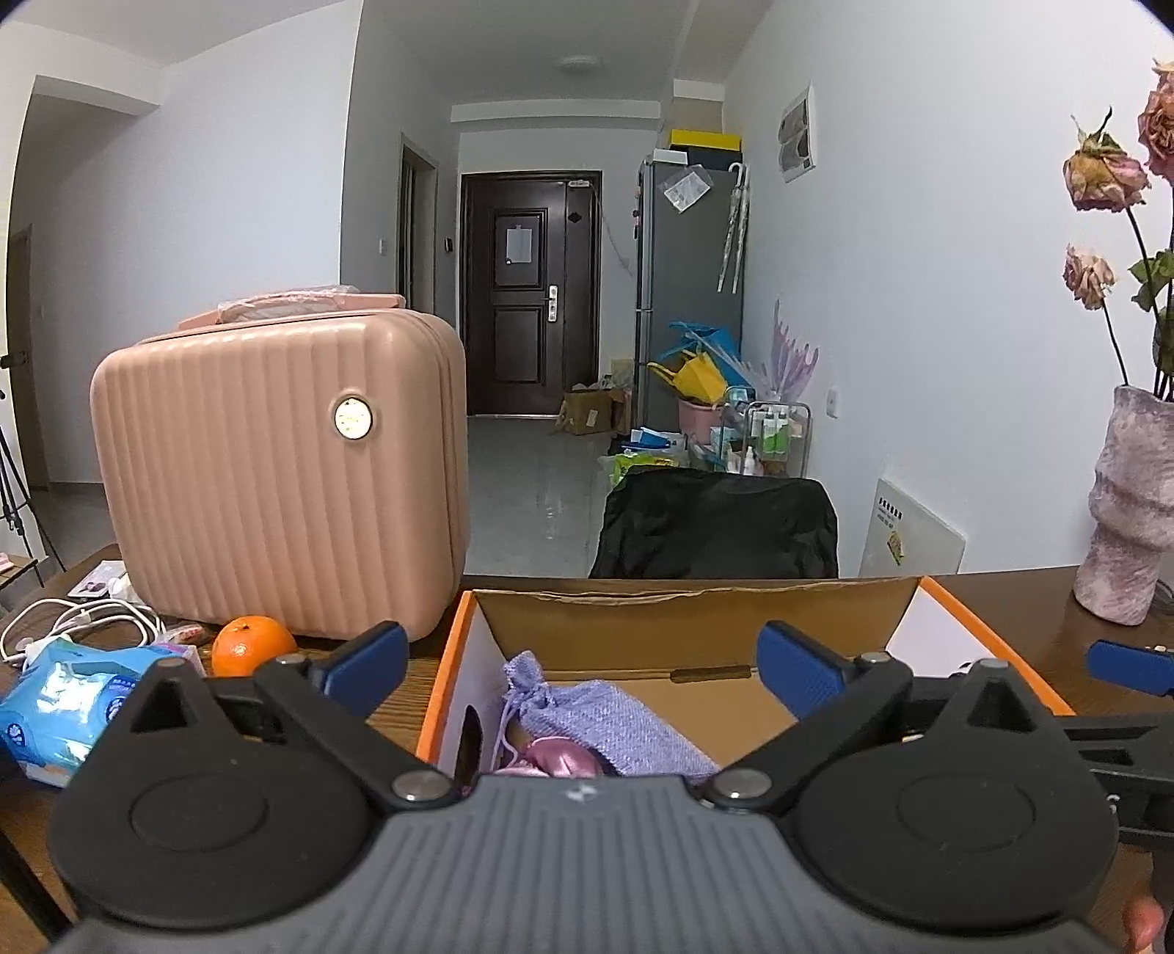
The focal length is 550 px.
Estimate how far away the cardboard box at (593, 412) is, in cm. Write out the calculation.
Real span ≈ 39.5 cm
Edge pixels: (560, 412), (612, 412)
Apparent span = 612 − 560 = 52 px
Depth = focal length × real span / apparent span = 550 × 39.5 / 52 = 417.8 cm
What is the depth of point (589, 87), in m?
3.25
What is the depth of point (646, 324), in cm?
275.1
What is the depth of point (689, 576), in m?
1.14
